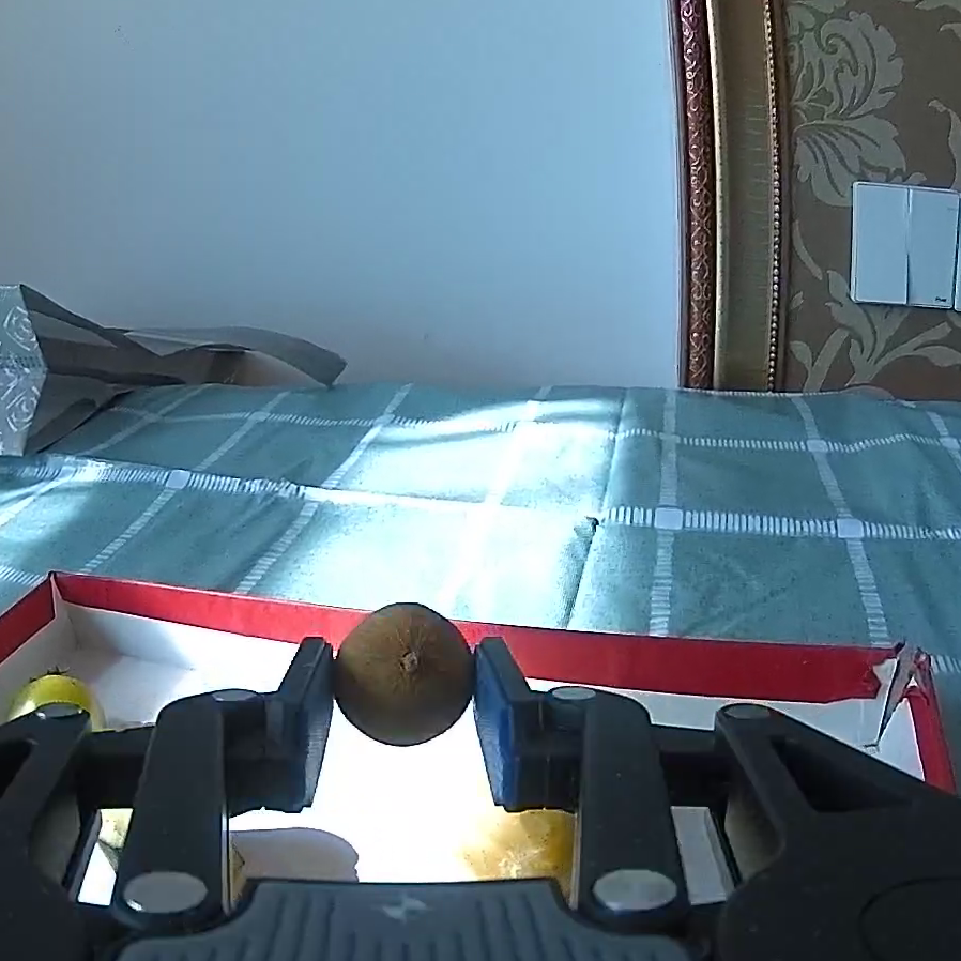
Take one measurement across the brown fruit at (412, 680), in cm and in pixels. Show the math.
Real size ≈ 2.3 cm
Edge pixels: (347, 637), (462, 714)
Size in pixels = √((462 - 347)² + (714 - 637)²) = 138 px
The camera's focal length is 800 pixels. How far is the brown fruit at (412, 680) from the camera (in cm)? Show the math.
Distance from the camera = focal length × real size / size in pixels = 800 × 2.3 / 138 = 13.3 cm
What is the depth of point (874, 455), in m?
0.398
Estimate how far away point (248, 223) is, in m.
0.707
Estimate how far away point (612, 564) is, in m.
0.335
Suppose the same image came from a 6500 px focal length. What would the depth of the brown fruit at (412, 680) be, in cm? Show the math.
Distance from the camera = focal length × real size / size in pixels = 6500 × 2.3 / 138 = 108.3 cm
